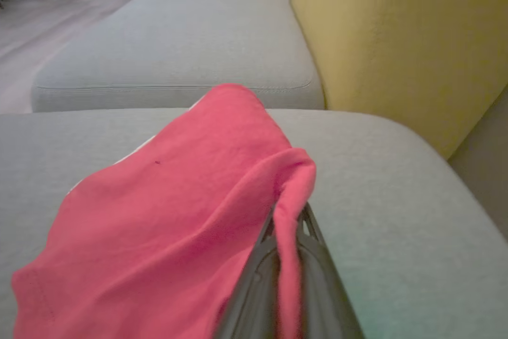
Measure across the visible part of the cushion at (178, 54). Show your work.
Physical size ≈ 53.3 cm
Edge pixels: (55, 56), (309, 53)
Size in pixels = √((309 - 55)² + (56 - 53)²) = 254 px
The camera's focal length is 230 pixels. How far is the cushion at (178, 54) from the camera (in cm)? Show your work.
Distance = focal length · physical size / size in pixels = 230 · 53.3 / 254 = 48.3 cm
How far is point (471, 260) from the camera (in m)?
0.187
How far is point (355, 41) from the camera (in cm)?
36.8
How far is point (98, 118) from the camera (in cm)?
27.0
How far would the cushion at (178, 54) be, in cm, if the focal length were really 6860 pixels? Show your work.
Distance = focal length · physical size / size in pixels = 6860 · 53.3 / 254 = 1439.5 cm
